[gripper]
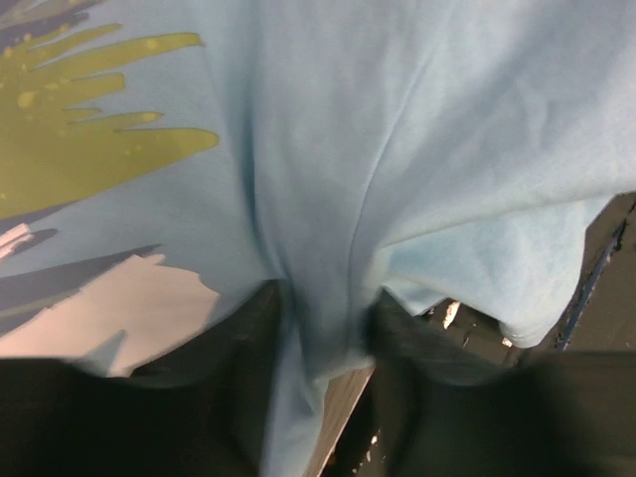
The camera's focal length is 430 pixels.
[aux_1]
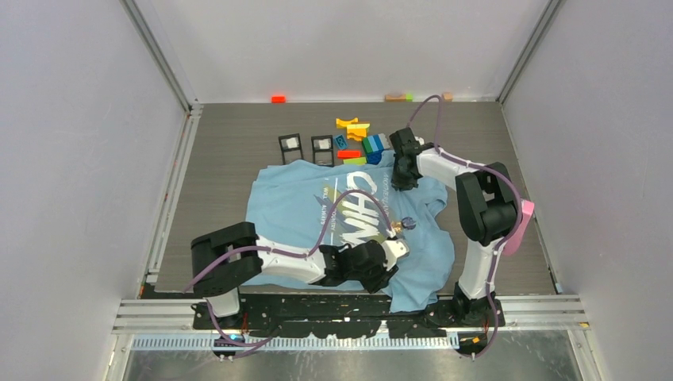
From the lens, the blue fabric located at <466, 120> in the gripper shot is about 12.4 centimeters away.
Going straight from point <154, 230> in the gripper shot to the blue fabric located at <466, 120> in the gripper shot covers 10.4 centimeters.
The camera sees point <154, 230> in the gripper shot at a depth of 14.3 centimeters.
